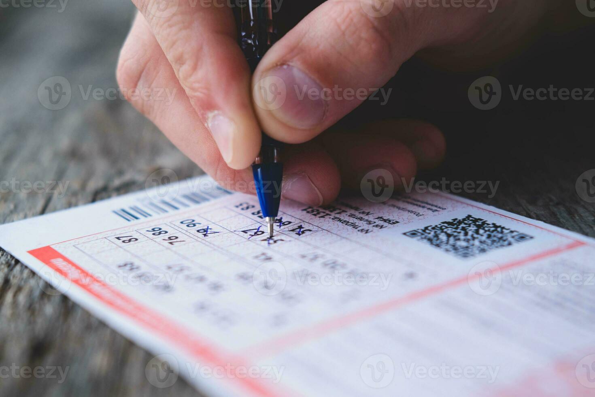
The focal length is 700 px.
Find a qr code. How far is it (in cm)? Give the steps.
Pixel: (468, 236)
Endpoints: (404, 234), (532, 237)
Apparent size = sqrt((532 - 404)**2 + (237 - 234)**2) = 128 px
True size ~ 2.8 cm
Depth = focal length * true size / apparent size = 700 * 2.8 / 128 = 15.3 cm
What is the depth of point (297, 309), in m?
0.13
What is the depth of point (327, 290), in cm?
13.3
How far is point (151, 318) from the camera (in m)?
0.13
